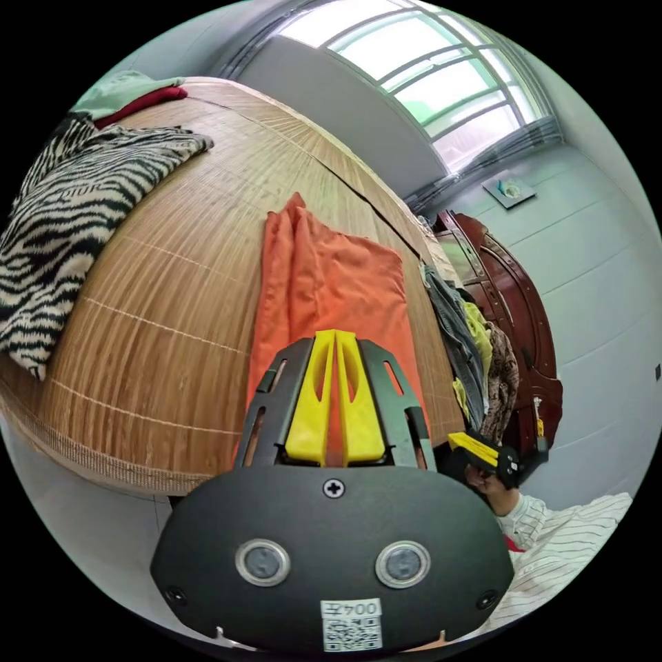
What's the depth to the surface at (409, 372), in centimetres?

34 cm

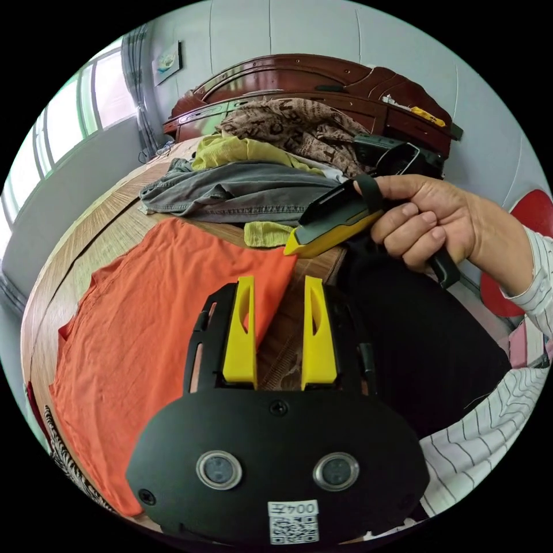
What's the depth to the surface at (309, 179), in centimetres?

28 cm

